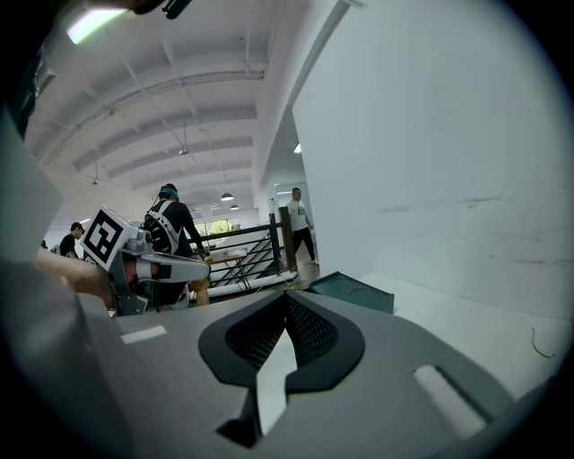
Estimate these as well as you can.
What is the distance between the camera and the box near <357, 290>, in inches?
roughly 14.6 inches
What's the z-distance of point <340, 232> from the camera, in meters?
roughly 0.797 meters
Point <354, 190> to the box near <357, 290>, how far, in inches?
roughly 18.5 inches
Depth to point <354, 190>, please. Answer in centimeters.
roughly 62.8 centimeters
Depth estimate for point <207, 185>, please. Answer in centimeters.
roughly 481.1 centimeters
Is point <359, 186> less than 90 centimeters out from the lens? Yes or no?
yes
